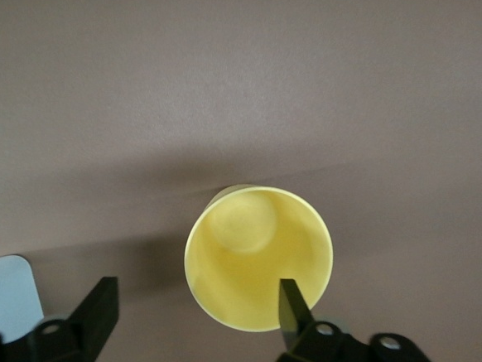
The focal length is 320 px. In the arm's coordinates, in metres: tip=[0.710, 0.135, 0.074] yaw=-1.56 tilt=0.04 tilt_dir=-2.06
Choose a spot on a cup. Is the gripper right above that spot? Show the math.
Cup: pixel (241, 250)
Going straight down, the gripper lands at: (200, 272)
Offset right in the image ≈ 0.030 m
Offset up in the image ≈ -0.013 m, ignoring height (the point only appears above the landing spot because of the viewpoint)
Image right, in the arm's axes = (cos(yaw), sin(yaw)) = (cos(-1.56), sin(-1.56)) = (0.011, -1.000)
Image up, in the arm's axes = (-sin(yaw), cos(yaw)) = (1.000, 0.011)
Move = offset right × image right + offset up × image up = 0.030 × (0.011, -1.000) + (-0.013) × (1.000, 0.011) = (-0.013, -0.030) m
New position = tip + move = (0.710, 0.135) + (-0.013, -0.030) = (0.697, 0.105) m
Distance to move = √((-0.013)² + (-0.030)²) = 0.033 m
Lined up (within 0.02 m)? 0.033 ≥ 0.02, so no
